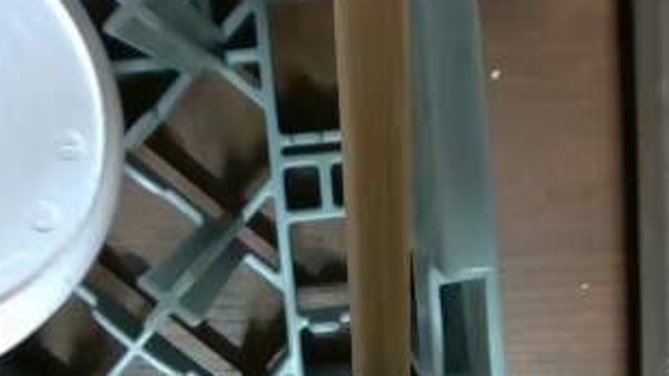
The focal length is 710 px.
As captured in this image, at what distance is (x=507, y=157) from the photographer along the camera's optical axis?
22.2 cm

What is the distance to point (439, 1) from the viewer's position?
0.402 feet

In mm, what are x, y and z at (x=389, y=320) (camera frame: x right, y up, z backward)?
(7, -16, -84)

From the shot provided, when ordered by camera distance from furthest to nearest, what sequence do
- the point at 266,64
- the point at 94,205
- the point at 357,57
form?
the point at 266,64, the point at 94,205, the point at 357,57

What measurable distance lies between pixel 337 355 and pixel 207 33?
10.1 cm

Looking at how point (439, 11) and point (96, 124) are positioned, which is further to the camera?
point (96, 124)

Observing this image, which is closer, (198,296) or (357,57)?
(357,57)

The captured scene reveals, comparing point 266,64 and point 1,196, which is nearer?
point 1,196

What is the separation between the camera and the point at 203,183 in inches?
8.58

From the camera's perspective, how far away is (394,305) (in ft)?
0.275

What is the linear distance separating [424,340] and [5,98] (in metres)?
0.100

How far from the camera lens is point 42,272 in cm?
14.0

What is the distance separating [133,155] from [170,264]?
0.110ft

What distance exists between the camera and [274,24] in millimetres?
212

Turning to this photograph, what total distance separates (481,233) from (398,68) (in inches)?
2.35

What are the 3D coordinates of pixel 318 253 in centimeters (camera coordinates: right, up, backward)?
(-0.5, -1.9, -21.3)

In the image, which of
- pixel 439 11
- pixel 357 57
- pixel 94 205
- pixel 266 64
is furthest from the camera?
pixel 266 64

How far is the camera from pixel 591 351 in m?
0.227

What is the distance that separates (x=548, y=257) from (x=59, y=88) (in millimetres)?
153

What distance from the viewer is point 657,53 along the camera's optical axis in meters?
0.221

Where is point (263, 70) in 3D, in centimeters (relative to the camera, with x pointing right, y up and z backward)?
(-2.0, 3.4, -20.5)

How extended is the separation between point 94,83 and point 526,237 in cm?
13.9

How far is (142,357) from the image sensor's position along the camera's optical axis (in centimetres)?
20.8
